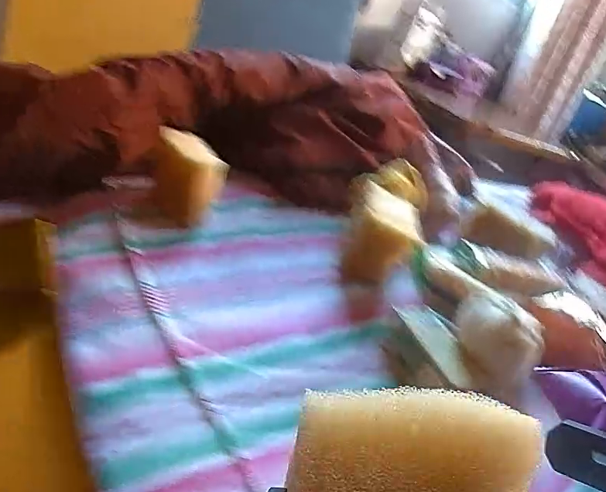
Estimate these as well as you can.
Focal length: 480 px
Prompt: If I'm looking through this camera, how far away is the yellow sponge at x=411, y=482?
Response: about 8.2 centimeters

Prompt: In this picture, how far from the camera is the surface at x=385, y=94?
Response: about 53.7 centimeters

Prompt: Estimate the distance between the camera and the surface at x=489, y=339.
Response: about 25.6 centimeters

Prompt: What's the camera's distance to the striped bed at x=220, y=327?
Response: about 28.5 centimeters

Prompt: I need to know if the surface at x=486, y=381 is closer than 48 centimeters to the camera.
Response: yes

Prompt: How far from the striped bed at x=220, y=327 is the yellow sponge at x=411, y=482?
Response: about 21.5 centimeters

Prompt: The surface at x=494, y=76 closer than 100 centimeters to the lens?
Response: no

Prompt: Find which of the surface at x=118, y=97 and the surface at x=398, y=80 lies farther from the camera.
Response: the surface at x=398, y=80

